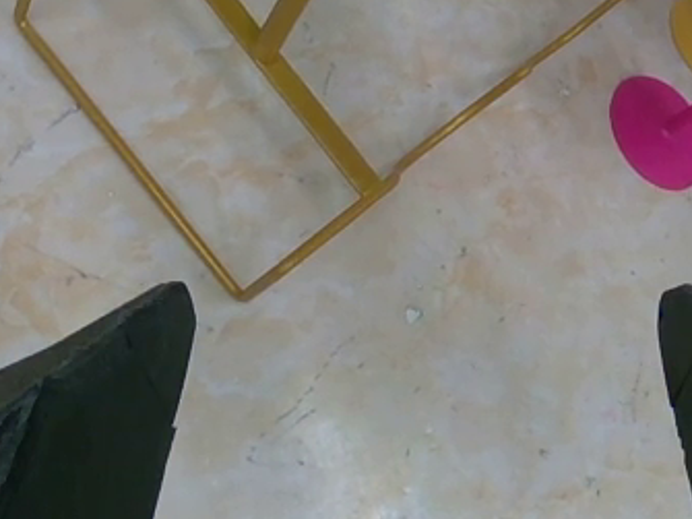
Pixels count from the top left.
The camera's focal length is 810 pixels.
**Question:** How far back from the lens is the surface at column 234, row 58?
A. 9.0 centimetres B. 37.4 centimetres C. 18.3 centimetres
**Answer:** B.

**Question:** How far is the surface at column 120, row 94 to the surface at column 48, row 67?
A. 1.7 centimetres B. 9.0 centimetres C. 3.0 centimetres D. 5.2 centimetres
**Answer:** C.

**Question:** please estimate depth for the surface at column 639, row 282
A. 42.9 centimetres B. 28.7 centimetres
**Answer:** A.

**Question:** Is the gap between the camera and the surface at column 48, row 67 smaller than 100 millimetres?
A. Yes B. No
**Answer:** B.

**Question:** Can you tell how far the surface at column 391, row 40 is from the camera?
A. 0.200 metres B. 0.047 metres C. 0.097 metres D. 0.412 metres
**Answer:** D.

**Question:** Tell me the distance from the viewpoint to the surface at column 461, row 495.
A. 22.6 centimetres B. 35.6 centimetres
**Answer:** B.

